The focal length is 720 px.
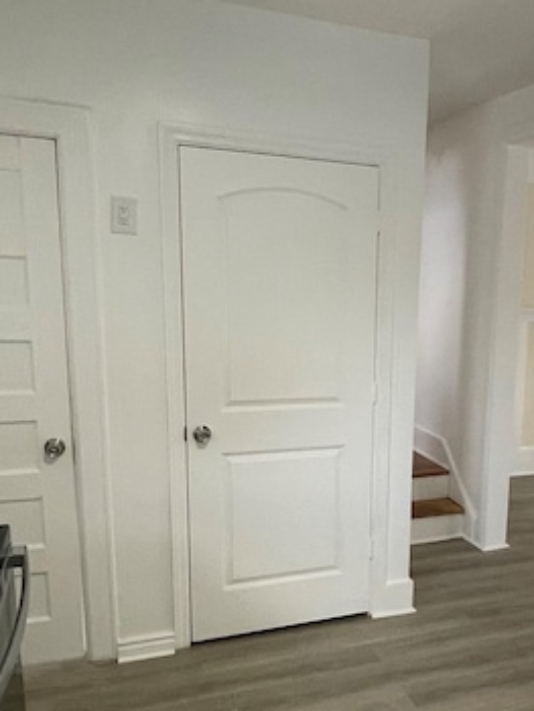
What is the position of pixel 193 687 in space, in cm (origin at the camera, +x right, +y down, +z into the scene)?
(-26, 126, 272)

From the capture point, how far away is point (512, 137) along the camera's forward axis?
3670mm

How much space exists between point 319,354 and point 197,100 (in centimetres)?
105

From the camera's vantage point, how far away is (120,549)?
2.94 m

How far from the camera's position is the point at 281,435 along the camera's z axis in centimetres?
304

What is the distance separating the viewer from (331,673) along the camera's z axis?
9.03 feet

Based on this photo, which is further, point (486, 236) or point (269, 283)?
point (486, 236)

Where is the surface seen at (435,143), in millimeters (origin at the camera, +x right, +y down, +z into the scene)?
(1117, -1347, 4637)

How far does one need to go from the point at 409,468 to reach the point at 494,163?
180 cm

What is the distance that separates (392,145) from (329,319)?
2.51ft

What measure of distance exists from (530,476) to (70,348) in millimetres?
4054

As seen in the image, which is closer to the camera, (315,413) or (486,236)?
(315,413)

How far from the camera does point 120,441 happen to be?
9.53 feet

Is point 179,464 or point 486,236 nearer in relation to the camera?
point 179,464

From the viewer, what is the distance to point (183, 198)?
286 centimetres

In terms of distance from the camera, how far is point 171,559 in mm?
2976

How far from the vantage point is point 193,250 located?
9.48 feet

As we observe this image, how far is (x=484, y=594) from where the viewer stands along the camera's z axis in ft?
11.1

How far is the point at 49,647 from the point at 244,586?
0.76 m

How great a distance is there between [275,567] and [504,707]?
1.13m

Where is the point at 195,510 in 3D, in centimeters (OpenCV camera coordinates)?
(-26, 64, 299)
